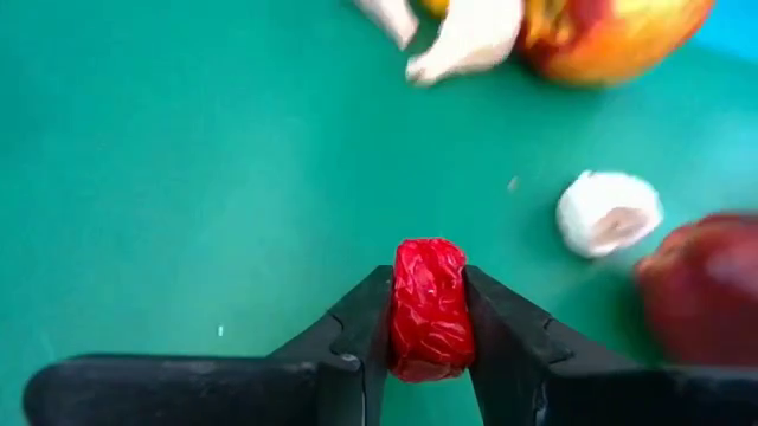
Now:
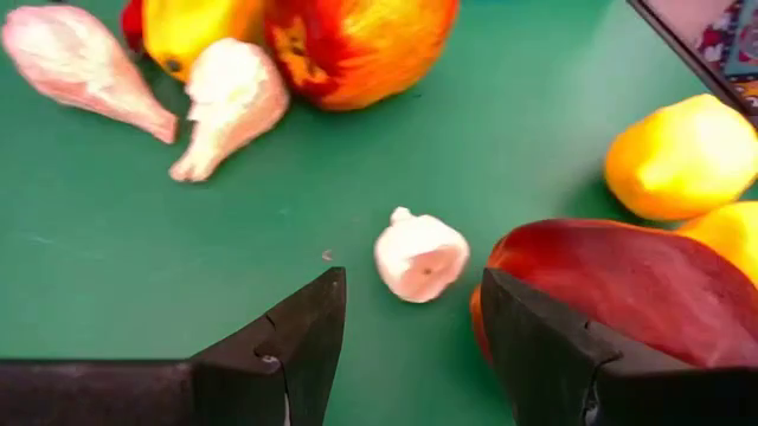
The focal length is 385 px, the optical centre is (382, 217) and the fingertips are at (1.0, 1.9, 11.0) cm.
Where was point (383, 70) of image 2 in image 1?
[620, 50]
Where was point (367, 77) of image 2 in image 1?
[607, 49]
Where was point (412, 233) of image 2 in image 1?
[614, 188]
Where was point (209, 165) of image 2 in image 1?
[441, 73]
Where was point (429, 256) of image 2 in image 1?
[626, 211]
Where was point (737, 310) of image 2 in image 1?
out of view
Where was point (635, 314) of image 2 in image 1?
out of view
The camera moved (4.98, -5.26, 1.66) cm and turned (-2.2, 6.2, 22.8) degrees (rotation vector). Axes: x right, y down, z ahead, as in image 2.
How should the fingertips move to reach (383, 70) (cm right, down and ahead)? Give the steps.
Match in image 1: (620, 50)
Lens distortion: small
With the camera's turn undone = (620, 50) rotated by (2.2, -6.2, -22.8) degrees = (489, -29)
Shift in x = 489 − 383 = 106 px
Pixels from centre = 489 − 382 = 107 px
Depth = (focal length × move right − pixels from centre × move ahead) ÷ shift = (385 × 4.98 − 107 × 1.66) ÷ 106 = (1917.3 − 177.62) ÷ 106 = 1739.68 ÷ 106 = 16.4 cm
Right of the camera = (x − centre x) × depth ÷ focal length = (383 − 382) × 16.4 ÷ 385 = 0.0 cm
Down from the camera = (y − centre y) × depth ÷ focal length = (70 − 217) × 16.4 ÷ 385 = -6.3 cm
From the fingertips = (right, down, depth) − fingertips = (0.0, -6.3, 16.4) − (1.0, 1.9, 11.0) = (-1.0, -8.2, 5.4) cm
Would the fingertips close on that exact spot? no
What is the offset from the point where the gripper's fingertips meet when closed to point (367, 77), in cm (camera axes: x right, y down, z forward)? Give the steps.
Match in image 1: (607, 49)
Lens distortion: small
With the camera's turn undone = (607, 49) rotated by (2.2, -6.2, -22.8) degrees = (478, -25)
Shift in x = 478 − 367 = 111 px
Pixels from centre = 478 − 382 = 96 px
Depth = (focal length × move right − pixels from centre × move ahead) ÷ shift = (385 × 4.98 − 96 × 1.66) ÷ 111 = (1917.3 − 159.36) ÷ 111 = 1757.94 ÷ 111 = 15.8 cm
Right of the camera = (x − centre x) × depth ÷ focal length = (367 − 382) × 15.8 ÷ 385 = -0.6 cm
Down from the camera = (y − centre y) × depth ÷ focal length = (77 − 217) × 15.8 ÷ 385 = -5.7 cm
From the fingertips = (right, down, depth) − fingertips = (-0.6, -5.7, 15.8) − (1.0, 1.9, 11.0) = (-1.6, -7.6, 4.8) cm
Would the fingertips close on that exact spot? no
